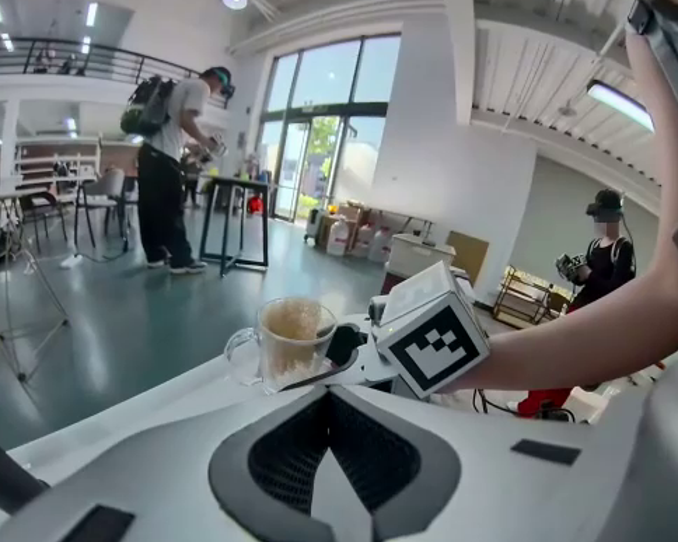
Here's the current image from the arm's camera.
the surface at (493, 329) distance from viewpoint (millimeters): 2360
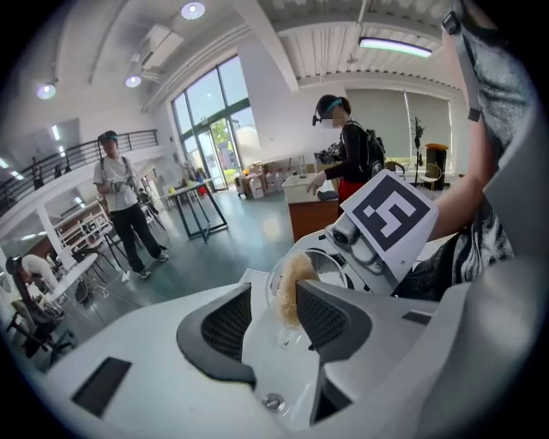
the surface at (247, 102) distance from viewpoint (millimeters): 3025
